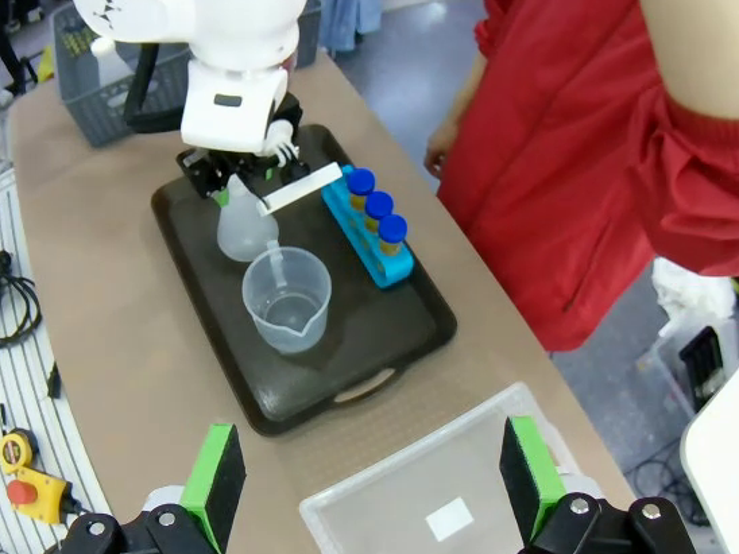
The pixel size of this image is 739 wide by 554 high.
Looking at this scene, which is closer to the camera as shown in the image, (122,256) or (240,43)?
(240,43)

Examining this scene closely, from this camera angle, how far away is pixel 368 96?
6.639 feet

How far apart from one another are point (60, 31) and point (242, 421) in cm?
76.5

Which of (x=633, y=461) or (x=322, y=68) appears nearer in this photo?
(x=322, y=68)

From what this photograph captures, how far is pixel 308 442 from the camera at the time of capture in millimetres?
562

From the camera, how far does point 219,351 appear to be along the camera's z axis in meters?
0.569

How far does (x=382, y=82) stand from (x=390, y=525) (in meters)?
1.926

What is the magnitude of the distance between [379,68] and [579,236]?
180.6 cm

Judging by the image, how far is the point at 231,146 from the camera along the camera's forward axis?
35.5 centimetres

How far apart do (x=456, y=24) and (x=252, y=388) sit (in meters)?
2.347

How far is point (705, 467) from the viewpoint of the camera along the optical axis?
0.586 m

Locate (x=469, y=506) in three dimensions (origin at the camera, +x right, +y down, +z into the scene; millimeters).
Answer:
(123, 278, 543)

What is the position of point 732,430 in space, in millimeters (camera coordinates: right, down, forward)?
(592, 244, 613)

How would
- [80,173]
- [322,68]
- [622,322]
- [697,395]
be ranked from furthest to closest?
1. [622,322]
2. [697,395]
3. [322,68]
4. [80,173]

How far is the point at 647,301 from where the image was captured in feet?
5.651

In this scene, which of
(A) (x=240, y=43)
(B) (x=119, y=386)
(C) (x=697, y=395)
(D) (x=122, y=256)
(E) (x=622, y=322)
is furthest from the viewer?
(E) (x=622, y=322)

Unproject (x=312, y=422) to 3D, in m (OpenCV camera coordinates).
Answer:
(-0.069, 0.176, 0.573)

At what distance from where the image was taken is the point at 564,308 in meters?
0.658

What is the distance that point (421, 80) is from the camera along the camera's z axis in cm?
209.9

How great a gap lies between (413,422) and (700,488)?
47.1cm

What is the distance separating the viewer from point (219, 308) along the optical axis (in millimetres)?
617

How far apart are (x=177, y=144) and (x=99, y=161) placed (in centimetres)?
13.8

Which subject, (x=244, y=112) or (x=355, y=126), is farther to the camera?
(x=355, y=126)
